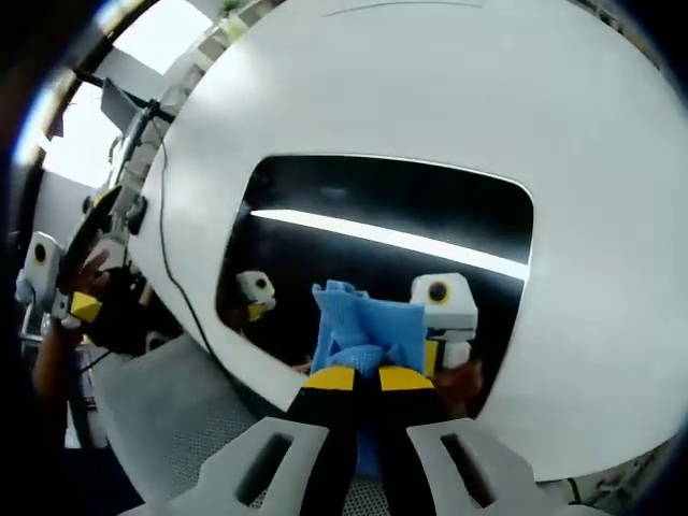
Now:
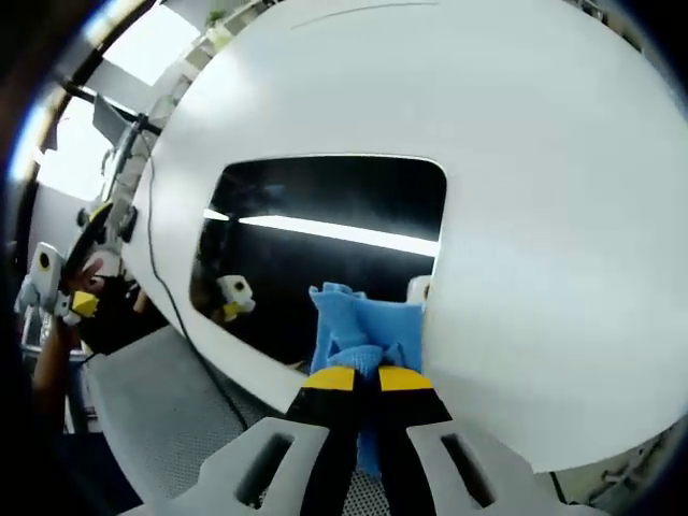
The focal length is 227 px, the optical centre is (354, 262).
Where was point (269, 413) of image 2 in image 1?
hidden
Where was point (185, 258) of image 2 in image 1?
[202, 254]
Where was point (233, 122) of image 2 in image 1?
[257, 109]
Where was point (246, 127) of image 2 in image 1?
[274, 115]
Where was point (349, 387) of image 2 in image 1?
on the gripper
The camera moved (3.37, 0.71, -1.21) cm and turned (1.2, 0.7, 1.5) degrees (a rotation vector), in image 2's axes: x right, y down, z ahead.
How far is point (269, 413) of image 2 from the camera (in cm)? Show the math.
In image 1: hidden, so can't triangulate
Depth ≈ 15.1 cm
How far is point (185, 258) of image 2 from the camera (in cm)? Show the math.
In image 1: (202, 254)
Lens distortion: too large to triangulate
Depth ≈ 21.5 cm
